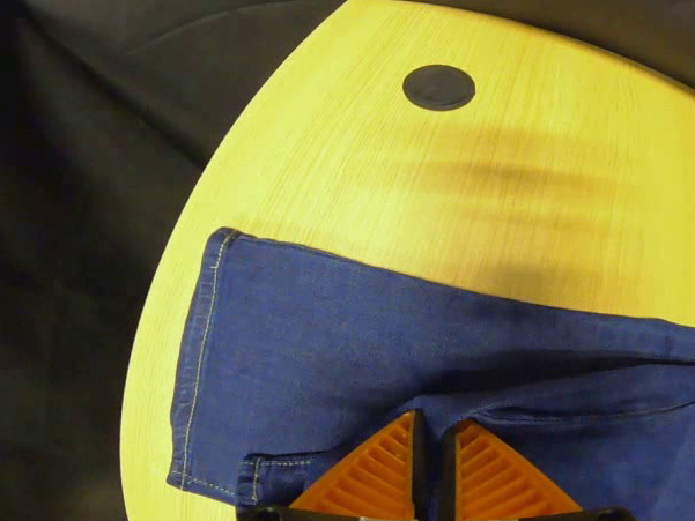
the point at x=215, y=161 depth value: 25.6cm
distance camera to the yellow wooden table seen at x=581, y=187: 20.8cm
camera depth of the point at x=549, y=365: 16.9cm
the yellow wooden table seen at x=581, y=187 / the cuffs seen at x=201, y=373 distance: 28.4cm
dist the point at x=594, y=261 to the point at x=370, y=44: 26.6cm
